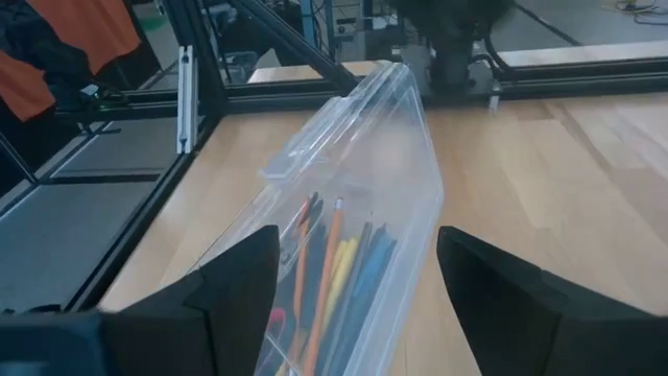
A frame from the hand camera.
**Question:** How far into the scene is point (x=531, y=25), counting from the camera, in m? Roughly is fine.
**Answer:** 3.18 metres

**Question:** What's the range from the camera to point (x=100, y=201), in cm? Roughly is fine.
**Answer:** 176 centimetres

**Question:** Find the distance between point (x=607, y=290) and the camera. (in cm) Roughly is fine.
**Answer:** 25 centimetres

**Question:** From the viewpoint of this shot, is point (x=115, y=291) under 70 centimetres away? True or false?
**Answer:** true

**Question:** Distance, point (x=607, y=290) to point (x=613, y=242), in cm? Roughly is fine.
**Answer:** 5 centimetres

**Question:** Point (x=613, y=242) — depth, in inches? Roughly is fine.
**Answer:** 11 inches

